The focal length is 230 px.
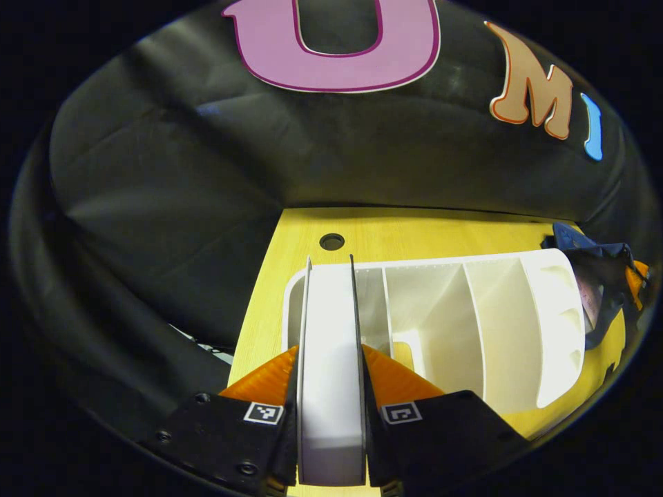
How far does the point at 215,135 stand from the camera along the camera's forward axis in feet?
0.959

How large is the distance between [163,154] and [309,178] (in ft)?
0.951

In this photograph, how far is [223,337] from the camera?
20.60 inches

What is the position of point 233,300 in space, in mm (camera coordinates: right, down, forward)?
(-266, 159, 541)

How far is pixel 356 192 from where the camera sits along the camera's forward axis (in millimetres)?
452

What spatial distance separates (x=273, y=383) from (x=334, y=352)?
40 millimetres

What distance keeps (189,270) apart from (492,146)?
0.686 m

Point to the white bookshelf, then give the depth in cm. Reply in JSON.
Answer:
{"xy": [498, 330], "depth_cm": 20.0}

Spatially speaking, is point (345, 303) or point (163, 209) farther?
point (163, 209)

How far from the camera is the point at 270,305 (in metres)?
0.388

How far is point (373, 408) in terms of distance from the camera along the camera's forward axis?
66 millimetres

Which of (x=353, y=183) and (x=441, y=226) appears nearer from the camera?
(x=353, y=183)

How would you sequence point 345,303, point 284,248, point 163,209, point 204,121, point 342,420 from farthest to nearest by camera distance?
point 284,248
point 163,209
point 204,121
point 345,303
point 342,420

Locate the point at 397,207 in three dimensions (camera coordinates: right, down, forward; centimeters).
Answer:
(16.3, -11.6, 52.4)

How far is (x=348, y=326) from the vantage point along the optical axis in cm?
12.7

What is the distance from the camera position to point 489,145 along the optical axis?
11.30 inches

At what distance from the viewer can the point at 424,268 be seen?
185mm

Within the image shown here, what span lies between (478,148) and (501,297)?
300mm
